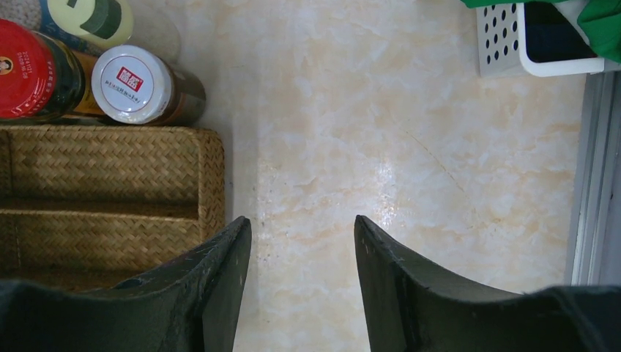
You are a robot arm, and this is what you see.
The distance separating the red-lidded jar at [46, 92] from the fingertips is 21.3 centimetres.
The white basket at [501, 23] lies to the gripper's right.
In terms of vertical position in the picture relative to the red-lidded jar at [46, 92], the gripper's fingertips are further down.
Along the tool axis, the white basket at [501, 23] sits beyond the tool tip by 20.1 centimetres.
